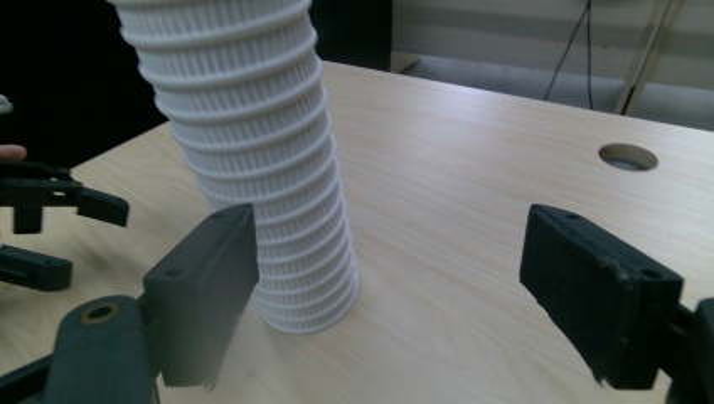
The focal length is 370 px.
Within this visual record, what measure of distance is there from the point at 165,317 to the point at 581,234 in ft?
0.284

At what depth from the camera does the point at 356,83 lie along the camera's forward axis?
1.853 feet

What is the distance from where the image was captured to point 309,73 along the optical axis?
16.2 centimetres

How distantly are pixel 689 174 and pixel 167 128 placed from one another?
1.996ft

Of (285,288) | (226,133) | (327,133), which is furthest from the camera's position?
(285,288)

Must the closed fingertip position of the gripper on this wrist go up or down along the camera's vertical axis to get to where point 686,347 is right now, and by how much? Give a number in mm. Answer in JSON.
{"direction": "down", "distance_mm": 18}

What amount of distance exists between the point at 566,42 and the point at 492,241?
1.437 metres

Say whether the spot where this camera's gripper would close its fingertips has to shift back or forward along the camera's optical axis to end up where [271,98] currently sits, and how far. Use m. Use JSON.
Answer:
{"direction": "forward", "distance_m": 0.041}

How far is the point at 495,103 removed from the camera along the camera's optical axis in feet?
1.536

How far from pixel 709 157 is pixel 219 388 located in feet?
1.527

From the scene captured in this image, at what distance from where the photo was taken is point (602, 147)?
1.231ft

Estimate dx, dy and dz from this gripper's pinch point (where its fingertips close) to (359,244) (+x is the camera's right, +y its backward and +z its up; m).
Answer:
(-0.006, -0.198, -0.030)

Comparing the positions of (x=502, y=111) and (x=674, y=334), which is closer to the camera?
(x=674, y=334)

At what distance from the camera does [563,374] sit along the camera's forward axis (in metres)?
0.213

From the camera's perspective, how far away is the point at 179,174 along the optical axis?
1.403 feet

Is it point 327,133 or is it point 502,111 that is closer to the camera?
point 327,133

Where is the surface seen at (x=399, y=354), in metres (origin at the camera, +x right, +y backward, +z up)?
(0.028, -0.234, -0.098)

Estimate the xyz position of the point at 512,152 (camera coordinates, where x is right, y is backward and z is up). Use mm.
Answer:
(165, -386, 52)

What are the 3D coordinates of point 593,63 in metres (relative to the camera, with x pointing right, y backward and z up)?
(0.892, -1.366, 0.521)

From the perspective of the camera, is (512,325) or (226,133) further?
(512,325)

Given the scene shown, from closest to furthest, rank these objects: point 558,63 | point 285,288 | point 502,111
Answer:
1. point 285,288
2. point 502,111
3. point 558,63

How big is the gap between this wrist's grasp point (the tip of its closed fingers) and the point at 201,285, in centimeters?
5.9

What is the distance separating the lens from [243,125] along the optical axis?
0.508 ft

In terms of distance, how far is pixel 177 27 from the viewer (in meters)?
0.135

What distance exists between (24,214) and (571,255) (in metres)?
0.358

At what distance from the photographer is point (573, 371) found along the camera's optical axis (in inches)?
8.42

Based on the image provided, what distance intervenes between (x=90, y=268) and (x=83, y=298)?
0.037 metres
